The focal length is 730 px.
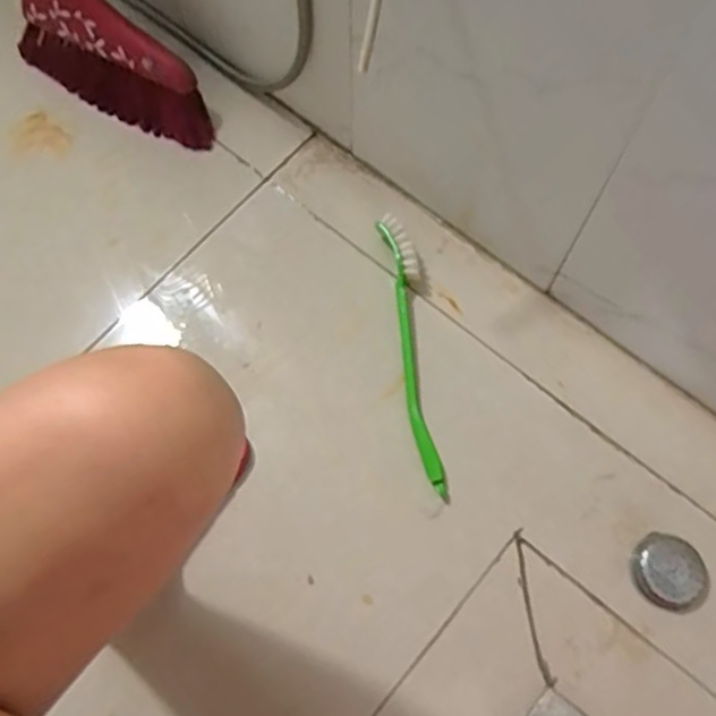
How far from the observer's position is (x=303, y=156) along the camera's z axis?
952 millimetres

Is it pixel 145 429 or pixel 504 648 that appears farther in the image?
pixel 504 648

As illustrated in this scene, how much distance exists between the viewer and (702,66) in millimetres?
513

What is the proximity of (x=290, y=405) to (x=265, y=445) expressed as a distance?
0.180ft

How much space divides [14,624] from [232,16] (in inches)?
35.21

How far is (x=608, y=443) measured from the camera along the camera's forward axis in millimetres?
823

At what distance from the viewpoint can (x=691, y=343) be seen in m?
0.765

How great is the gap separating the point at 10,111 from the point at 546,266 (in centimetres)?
75.1

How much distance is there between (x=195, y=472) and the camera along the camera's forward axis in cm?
34.5

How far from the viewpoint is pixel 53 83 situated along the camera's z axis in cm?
100.5

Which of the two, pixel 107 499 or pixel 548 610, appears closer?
pixel 107 499

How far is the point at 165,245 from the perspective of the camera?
2.959ft

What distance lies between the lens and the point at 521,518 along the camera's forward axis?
79.3cm

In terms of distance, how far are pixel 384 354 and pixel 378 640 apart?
0.313 m

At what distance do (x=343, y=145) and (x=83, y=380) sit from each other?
0.683m

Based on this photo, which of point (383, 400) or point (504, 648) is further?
point (383, 400)

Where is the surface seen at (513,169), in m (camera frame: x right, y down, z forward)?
(0.161, -0.195, 0.752)

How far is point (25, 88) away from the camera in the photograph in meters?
1.017

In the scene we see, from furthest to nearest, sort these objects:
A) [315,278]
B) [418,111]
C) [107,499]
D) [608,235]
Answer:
[315,278] → [418,111] → [608,235] → [107,499]

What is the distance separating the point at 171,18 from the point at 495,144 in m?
0.562

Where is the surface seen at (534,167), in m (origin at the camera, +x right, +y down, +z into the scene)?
(0.174, -0.188, 0.718)

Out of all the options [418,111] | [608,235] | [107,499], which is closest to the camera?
[107,499]

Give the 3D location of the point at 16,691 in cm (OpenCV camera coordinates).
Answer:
(-17.0, 16.6, 36.3)
